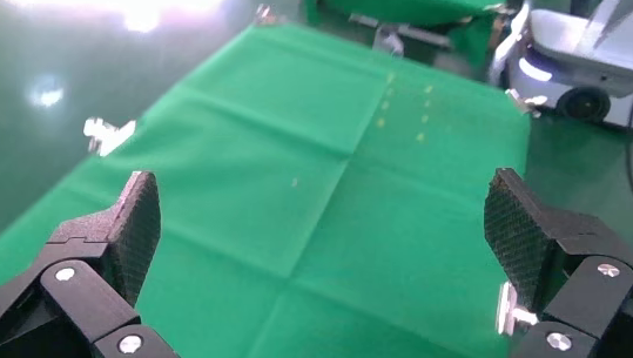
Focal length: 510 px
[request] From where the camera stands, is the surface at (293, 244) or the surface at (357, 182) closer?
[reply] the surface at (293, 244)
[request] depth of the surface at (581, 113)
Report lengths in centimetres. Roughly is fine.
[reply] 214 centimetres
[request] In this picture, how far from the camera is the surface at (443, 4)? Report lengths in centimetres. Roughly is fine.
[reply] 143 centimetres
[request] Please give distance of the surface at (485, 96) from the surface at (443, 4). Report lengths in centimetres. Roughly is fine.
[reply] 53 centimetres
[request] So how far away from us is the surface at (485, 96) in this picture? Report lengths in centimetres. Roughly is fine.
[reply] 101 centimetres
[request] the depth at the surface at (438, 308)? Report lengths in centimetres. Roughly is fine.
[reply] 63 centimetres
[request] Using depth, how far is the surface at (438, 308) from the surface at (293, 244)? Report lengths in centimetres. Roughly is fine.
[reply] 19 centimetres
